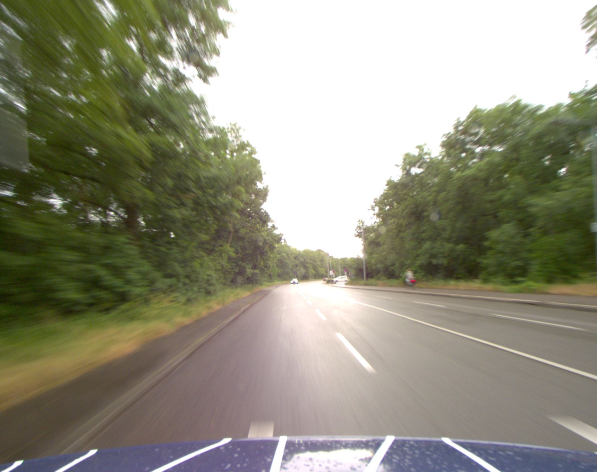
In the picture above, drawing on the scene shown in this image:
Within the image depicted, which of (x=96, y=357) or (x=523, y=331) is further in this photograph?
(x=523, y=331)

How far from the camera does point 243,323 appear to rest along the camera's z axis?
1093 centimetres

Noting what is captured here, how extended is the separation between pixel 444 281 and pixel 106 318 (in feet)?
89.2

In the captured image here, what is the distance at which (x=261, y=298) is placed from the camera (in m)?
22.5

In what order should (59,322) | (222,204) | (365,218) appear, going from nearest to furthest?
(59,322), (222,204), (365,218)

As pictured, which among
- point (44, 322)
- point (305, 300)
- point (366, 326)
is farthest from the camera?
point (305, 300)

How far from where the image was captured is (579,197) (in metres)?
16.5

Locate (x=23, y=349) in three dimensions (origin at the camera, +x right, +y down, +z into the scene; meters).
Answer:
(-5.23, 2.13, 5.55)

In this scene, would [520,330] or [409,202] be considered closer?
[520,330]

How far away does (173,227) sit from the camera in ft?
42.9

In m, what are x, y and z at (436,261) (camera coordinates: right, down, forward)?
(11.94, 2.27, 28.09)

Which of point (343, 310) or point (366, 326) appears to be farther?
point (343, 310)

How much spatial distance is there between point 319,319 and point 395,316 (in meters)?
2.89

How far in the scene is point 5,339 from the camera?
19.9ft

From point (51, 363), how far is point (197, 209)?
36.8 ft

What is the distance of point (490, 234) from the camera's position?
86.2 ft

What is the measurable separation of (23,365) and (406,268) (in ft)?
117

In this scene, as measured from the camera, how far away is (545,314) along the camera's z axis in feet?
38.0

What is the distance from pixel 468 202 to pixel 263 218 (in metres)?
17.3

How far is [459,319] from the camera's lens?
1084cm

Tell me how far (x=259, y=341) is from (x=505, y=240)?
19.4 meters

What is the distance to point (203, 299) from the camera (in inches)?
620

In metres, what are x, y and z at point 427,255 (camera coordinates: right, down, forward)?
(11.94, 1.93, 30.08)
